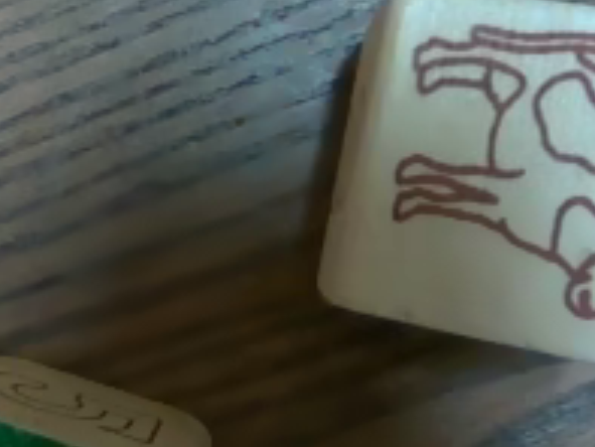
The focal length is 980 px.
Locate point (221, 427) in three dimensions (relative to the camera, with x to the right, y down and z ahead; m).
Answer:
(-0.009, 0.024, 0.120)

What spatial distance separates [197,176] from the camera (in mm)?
120

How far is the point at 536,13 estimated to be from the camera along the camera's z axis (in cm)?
9.1

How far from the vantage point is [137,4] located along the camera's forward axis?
12.0 cm

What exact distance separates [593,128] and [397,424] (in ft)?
0.148

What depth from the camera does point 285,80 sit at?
121mm

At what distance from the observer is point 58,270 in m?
0.119

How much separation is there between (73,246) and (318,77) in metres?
0.036

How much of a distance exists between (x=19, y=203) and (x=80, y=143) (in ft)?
0.035

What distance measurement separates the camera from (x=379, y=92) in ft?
0.301

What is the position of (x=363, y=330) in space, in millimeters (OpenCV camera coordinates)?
(7, 12, 121)

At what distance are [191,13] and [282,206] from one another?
26 millimetres

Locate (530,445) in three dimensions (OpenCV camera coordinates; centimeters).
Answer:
(2.5, 2.5, 12.2)

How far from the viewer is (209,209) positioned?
0.394ft

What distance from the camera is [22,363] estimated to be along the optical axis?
0.117m

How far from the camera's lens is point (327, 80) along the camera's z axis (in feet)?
0.397

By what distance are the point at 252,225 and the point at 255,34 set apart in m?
0.023
